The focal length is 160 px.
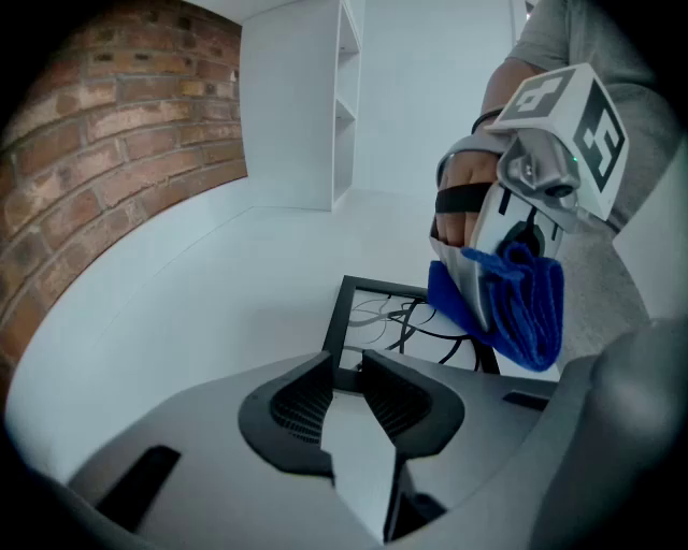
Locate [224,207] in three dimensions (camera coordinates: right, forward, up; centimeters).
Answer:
(-27.0, 29.6, 14.7)

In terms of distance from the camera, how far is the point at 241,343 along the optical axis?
0.393ft

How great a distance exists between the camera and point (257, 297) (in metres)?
0.160

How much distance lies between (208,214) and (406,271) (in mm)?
384

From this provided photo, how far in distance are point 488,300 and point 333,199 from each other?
0.352 m

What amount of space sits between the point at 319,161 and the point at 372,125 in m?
0.337

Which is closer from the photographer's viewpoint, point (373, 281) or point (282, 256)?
point (373, 281)

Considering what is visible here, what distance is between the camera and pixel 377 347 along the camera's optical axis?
12.2cm

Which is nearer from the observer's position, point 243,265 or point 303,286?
point 303,286

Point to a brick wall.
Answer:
[97,160]

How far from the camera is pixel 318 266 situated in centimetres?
20.4

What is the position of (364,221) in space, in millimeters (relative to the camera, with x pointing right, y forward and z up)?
(39, 321, 107)

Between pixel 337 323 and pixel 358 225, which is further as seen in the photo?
pixel 358 225

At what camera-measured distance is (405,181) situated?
1.725ft

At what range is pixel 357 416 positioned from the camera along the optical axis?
87mm

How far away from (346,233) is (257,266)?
6.05 inches

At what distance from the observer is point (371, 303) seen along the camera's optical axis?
15.7 cm

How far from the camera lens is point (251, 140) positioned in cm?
27.9
